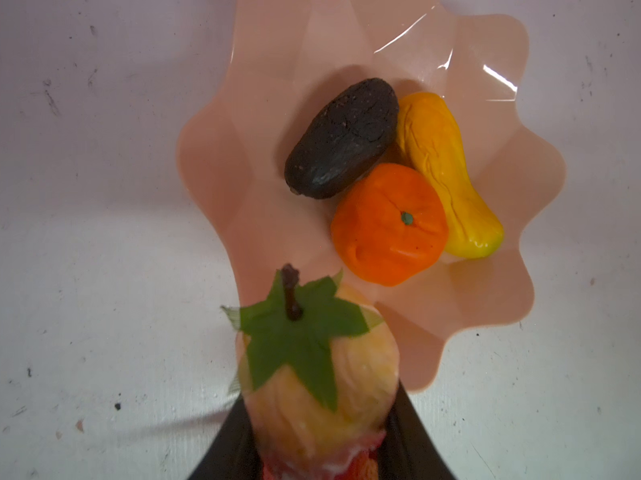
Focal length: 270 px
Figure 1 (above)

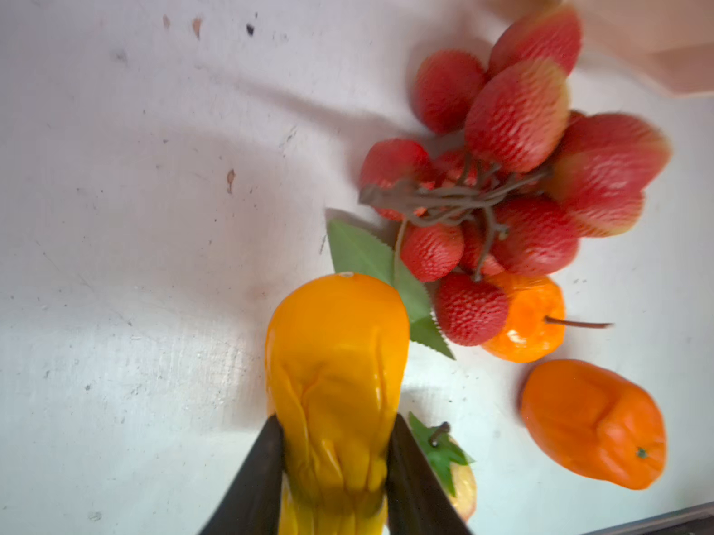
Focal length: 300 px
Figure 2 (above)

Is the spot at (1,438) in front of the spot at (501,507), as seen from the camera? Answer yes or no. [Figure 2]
yes

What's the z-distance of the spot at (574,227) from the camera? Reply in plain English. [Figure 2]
That's 146 millimetres.

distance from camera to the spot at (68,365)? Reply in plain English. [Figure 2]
That's 124 millimetres.

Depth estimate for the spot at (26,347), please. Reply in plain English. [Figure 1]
About 165 millimetres.

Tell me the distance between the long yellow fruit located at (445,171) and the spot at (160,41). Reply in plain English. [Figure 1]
I'd say 218 millimetres.

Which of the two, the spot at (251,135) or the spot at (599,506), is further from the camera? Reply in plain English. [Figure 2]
The spot at (599,506) is the farther one.

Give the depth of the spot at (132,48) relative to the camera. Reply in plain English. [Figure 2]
It's about 119 millimetres away.

